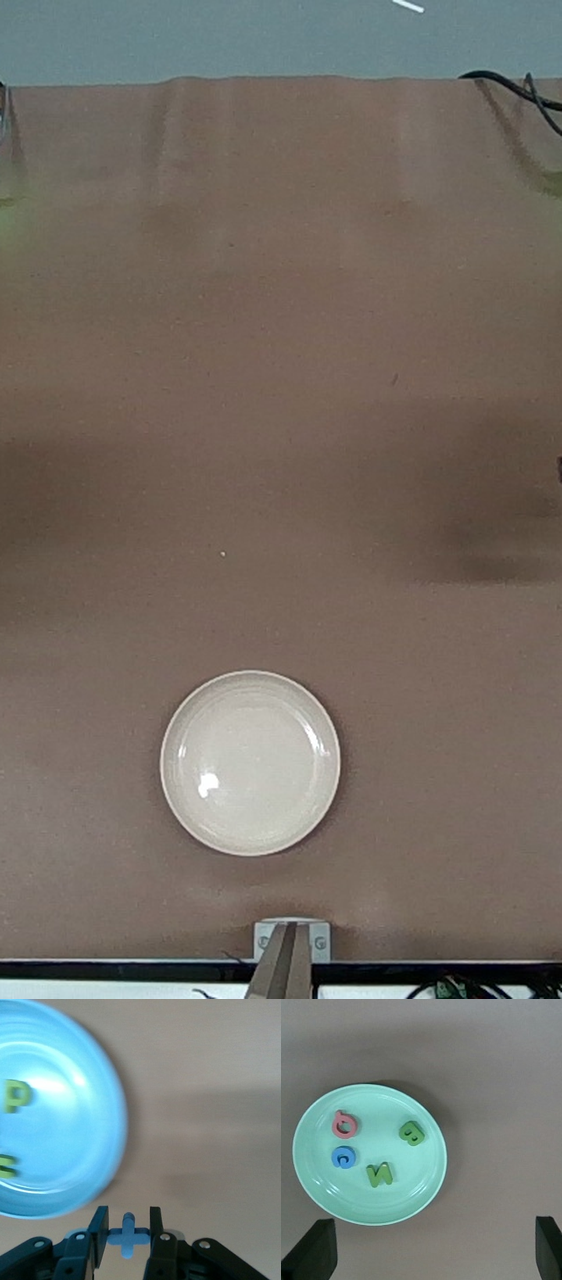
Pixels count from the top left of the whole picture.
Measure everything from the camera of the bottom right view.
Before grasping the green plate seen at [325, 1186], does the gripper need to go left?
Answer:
yes
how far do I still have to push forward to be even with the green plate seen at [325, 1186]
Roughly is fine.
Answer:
approximately 290 mm
